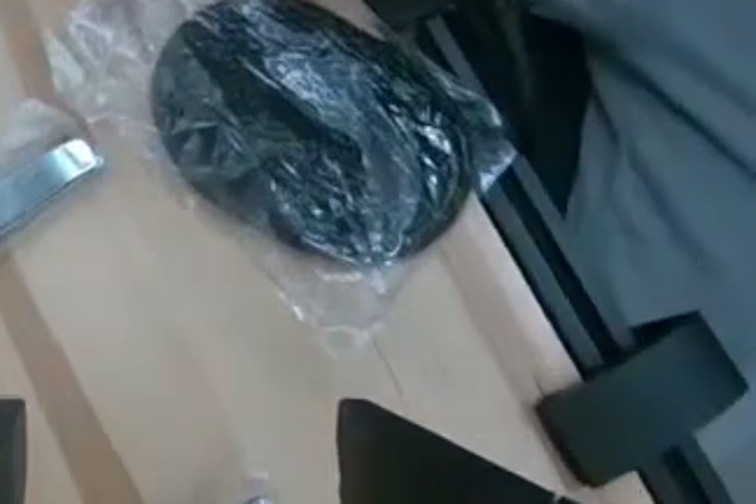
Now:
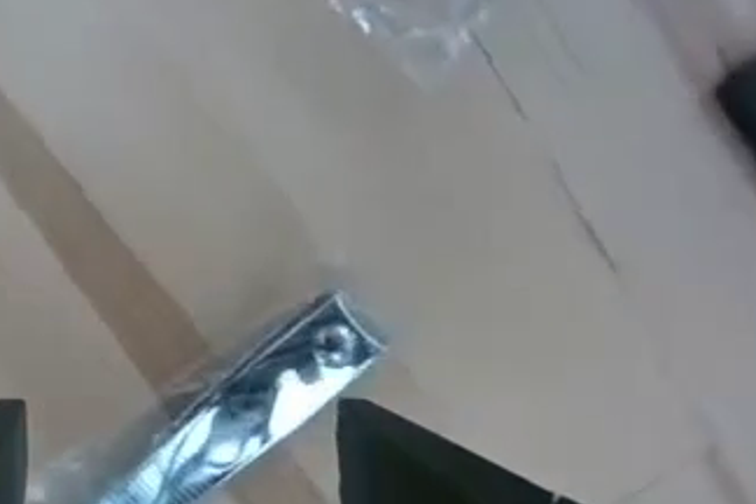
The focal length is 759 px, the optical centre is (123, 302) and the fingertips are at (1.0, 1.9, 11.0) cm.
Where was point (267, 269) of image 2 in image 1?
[210, 477]
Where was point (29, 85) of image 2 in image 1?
[60, 311]
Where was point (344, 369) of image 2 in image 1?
out of view
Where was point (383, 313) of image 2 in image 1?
out of view
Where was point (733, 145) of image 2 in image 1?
[547, 449]
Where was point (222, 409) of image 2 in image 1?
out of view
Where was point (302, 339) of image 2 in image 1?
out of view
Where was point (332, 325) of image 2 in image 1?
out of view
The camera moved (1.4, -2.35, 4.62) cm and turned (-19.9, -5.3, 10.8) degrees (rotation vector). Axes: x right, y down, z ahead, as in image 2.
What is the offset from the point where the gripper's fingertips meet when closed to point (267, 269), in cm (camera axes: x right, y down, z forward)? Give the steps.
Same point in image 1: (210, 477)
Lens distortion: small
Corrected for the turn = (210, 477) rotated by (19.9, 5.3, -10.8) degrees = (287, 186)
Parallax in y = 186 - 269 = -83 px
Pixels from centre = 186 - 302 = -116 px
Depth = (focal length × move down - pixels from centre × move ahead) / parallax = (759 × (-2.35) - (-116) × 4.62) / (-83) = (-1783.65 - (-535.92)) / (-83) = -1247.73 / (-83) = 15.0 cm
Right of the camera = (x - centre x) × depth / focal length = (267 - 123) × 15.0 / 759 = 2.8 cm
Down from the camera = (y - centre y) × depth / focal length = (269 - 302) × 15.0 / 759 = -0.7 cm
Offset = (right, down, depth) - fingertips = (2.8, -0.7, 15.0) - (1.0, 1.9, 11.0) = (1.8, -2.6, 4.0) cm
If I closed now, would that point be between the fingertips? no
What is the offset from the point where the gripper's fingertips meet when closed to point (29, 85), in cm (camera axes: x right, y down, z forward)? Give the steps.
Same point in image 1: (60, 311)
Lens distortion: small
Corrected for the turn = (60, 311) rotated by (19.9, 5.3, -10.8) degrees = (106, 45)
Parallax in x = 106 - 29 = 77 px
Pixels from centre = 106 - 123 = -17 px
Depth = (focal length × move right - pixels from centre × move ahead) / parallax = (759 × 1.4 - (-17) × 4.62) / 77 = (1062.6 - (-78.54)) / 77 = 1141.14 / 77 = 14.8 cm
Right of the camera = (x - centre x) × depth / focal length = (29 - 123) × 14.8 / 759 = -1.8 cm
Down from the camera = (y - centre y) × depth / focal length = (85 - 302) × 14.8 / 759 = -4.2 cm
Offset = (right, down, depth) - fingertips = (-1.8, -4.2, 14.8) - (1.0, 1.9, 11.0) = (-2.8, -6.1, 3.8) cm
If I closed now, would that point be between the fingertips? no
